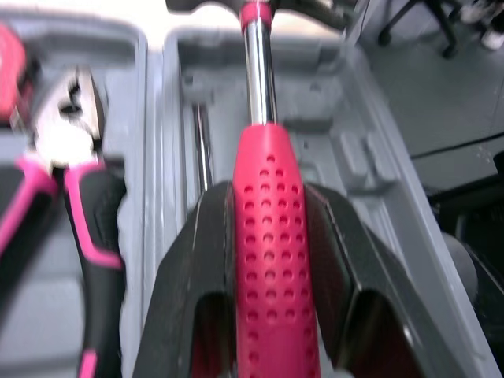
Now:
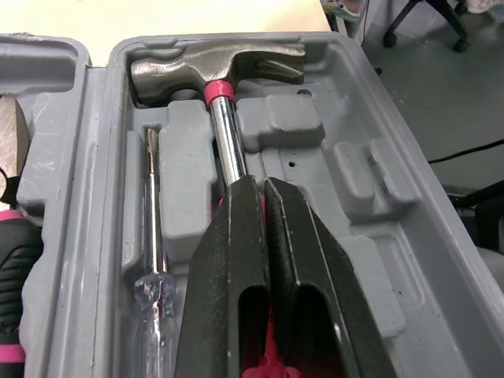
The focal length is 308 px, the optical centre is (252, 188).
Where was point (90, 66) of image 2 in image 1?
[148, 50]
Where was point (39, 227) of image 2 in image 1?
[118, 175]
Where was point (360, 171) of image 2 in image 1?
[358, 155]
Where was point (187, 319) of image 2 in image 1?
on the gripper
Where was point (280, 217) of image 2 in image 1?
on the gripper
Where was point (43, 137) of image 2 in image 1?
[118, 105]
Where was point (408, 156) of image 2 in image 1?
[394, 148]
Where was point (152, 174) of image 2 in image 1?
[204, 143]
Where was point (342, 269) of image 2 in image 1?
on the gripper
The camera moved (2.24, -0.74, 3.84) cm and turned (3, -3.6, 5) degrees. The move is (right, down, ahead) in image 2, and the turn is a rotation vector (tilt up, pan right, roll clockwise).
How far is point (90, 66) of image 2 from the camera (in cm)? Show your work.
In image 1: (148, 50)
Lens distortion: small
With the camera's turn undone = (148, 50) rotated by (-3, 3.6, -5) degrees = (161, 80)
Disparity in x = 161 - 90 = 71 px
Pixels from centre = 161 - 252 = -91 px
Depth = (focal length · move right - pixels from centre · move ahead) / disparity = (308 · 2.24 - (-91) · 3.84) / 71 = (689.92 - (-349.44)) / 71 = 1039.36 / 71 = 14.6 cm
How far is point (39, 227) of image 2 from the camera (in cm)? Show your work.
In image 1: (118, 175)
Lens distortion: small
With the camera's turn undone = (118, 175) rotated by (-3, 3.6, -5) degrees = (140, 202)
Disparity in x = 140 - 39 = 101 px
Pixels from centre = 140 - 252 = -112 px
Depth = (focal length · move right - pixels from centre · move ahead) / disparity = (308 · 2.24 - (-112) · 3.84) / 101 = (689.92 - (-430.08)) / 101 = 1120 / 101 = 11.1 cm
